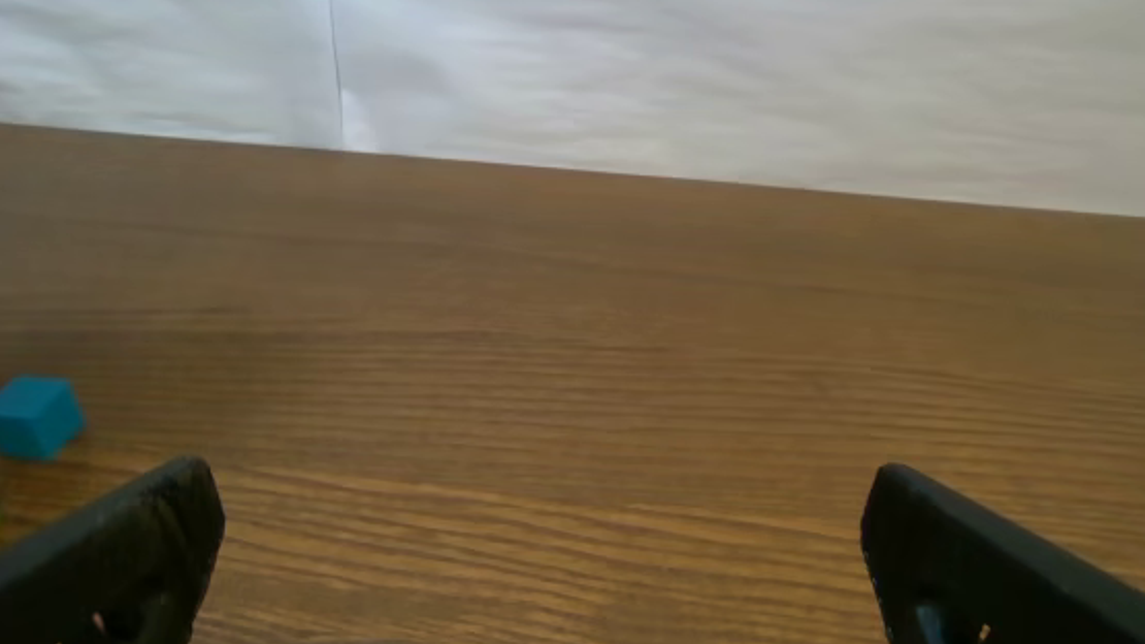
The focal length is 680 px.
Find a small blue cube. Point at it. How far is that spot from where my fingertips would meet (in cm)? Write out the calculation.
Where the fingertips would meet: at (539, 497), depth ≈ 9.9 cm
Small blue cube: at (34, 420), depth ≈ 30.5 cm
Forward = object depth - fingertip depth = 30.5 - 9.9 = 20.6 cm
Right of the fingertips ≈ -23.0 cm
Down from the fingertips ≈ 2.9 cm
Distance = √(forward² + right² + down²) = √(20.6² + (-23.0)² + 2.9²) = 31.0 cm
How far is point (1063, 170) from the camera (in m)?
0.59
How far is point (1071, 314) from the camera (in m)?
0.47
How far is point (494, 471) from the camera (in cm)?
32.1
